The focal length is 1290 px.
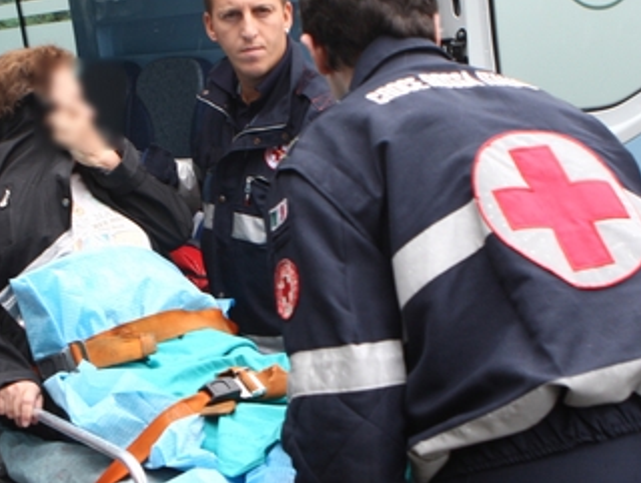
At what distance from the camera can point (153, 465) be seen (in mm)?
2481

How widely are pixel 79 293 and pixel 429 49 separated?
1.24 meters

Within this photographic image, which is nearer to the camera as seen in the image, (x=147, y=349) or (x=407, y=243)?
(x=407, y=243)

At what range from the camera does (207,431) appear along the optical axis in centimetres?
257

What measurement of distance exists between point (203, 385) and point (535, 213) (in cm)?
116

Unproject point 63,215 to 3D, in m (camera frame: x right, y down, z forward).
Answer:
(-0.65, -0.07, 3.22)

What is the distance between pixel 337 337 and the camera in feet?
5.80

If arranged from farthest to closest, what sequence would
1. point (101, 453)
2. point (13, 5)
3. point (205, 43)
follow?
point (13, 5)
point (205, 43)
point (101, 453)

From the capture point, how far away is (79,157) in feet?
10.7

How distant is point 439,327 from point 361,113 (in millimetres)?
345

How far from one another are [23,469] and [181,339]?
48 cm

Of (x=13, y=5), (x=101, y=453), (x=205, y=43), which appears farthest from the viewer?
(x=13, y=5)

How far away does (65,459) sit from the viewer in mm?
2642

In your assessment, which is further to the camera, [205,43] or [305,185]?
[205,43]

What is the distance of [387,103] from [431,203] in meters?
0.19

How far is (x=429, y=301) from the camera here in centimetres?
175

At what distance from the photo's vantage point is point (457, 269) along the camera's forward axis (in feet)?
5.74

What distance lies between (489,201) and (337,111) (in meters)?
0.29

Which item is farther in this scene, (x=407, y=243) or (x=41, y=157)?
(x=41, y=157)

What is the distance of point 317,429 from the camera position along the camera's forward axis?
1762mm

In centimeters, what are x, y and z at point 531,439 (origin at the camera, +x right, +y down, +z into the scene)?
(27, 26, 172)

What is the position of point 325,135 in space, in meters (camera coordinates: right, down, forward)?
(0.01, -0.16, 1.89)

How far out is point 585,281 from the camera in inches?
68.8
